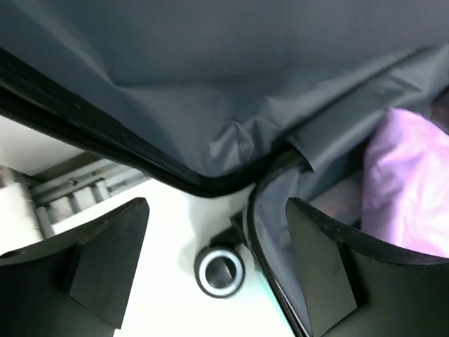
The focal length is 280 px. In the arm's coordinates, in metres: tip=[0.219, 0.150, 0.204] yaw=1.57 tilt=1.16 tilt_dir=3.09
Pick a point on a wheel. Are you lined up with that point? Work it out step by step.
Wheel: pixel (219, 265)
Going straight down, the gripper lands at: (203, 229)
Gap right in the picture ≈ 0.016 m
Gap up in the picture ≈ -0.041 m
Picture right, in the arm's axes = (cos(yaw), sin(yaw)) = (cos(1.57), sin(1.57)) = (0.001, 1.000)
Picture up, in the arm's axes = (-sin(yaw), cos(yaw)) = (-1.000, 0.001)
Move = gap right × picture right + gap up × picture up = 0.016 × (0.001, 1.000) + (-0.041) × (-1.000, 0.001) = (0.041, 0.016) m
New position = tip + move = (0.219, 0.150) + (0.041, 0.016) = (0.260, 0.166) m
Length of the move = √(0.041² + 0.016²) = 0.044 m
Lined up (within 0.02 m)? 0.044 ≥ 0.02, so no
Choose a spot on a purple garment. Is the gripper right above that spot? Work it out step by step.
Purple garment: pixel (405, 175)
Going straight down, the gripper lands at: (203, 229)
Gap right in the picture ≈ 0.193 m
Gap up in the picture ≈ 0.042 m
Picture right, in the arm's axes = (cos(yaw), sin(yaw)) = (cos(1.57), sin(1.57)) = (0.001, 1.000)
Picture up, in the arm's axes = (-sin(yaw), cos(yaw)) = (-1.000, 0.001)
Move = gap right × picture right + gap up × picture up = 0.193 × (0.001, 1.000) + 0.042 × (-1.000, 0.001) = (-0.042, 0.193) m
New position = tip + move = (0.219, 0.150) + (-0.042, 0.193) = (0.177, 0.343) m
Length of the move = √((-0.042)² + 0.193²) = 0.198 m
Lined up (within 0.02 m)? 0.198 ≥ 0.02, so no
